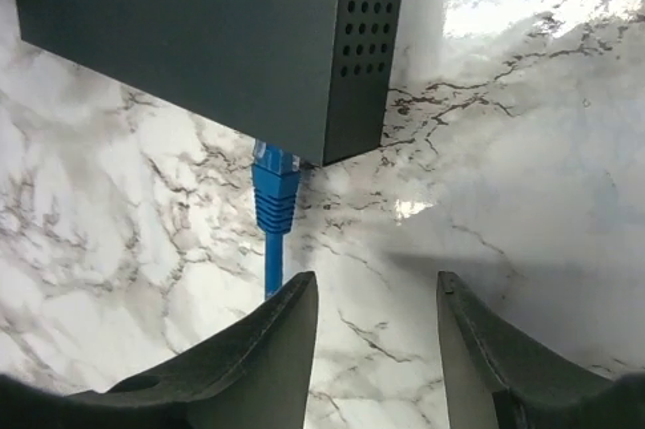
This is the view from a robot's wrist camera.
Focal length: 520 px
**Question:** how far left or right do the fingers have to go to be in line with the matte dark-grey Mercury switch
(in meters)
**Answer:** left: 0.03 m

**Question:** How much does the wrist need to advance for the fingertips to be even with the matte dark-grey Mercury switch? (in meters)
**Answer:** 0.04 m

